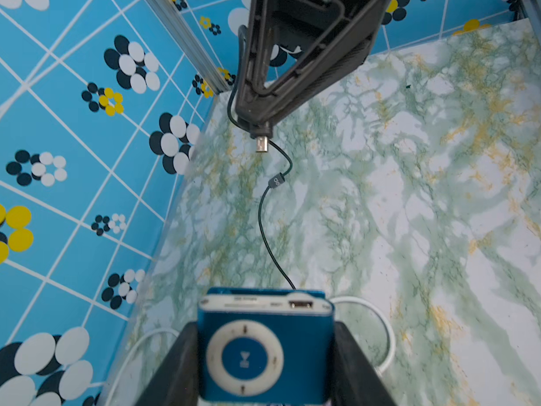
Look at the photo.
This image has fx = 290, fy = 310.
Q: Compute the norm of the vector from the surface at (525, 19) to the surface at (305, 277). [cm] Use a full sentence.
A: A string stretched from the surface at (525, 19) to the surface at (305, 277) would measure 57.8 cm.
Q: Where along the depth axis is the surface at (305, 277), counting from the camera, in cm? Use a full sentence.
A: The camera's distance to the surface at (305, 277) comes out to 47.9 cm.
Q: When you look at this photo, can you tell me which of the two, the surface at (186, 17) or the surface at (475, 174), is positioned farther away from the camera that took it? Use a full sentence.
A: When the surface at (186, 17) and the surface at (475, 174) are compared by camera distance, the farther is the surface at (186, 17).
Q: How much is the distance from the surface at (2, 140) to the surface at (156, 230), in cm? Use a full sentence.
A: From the surface at (2, 140) to the surface at (156, 230) it is 33.4 cm.
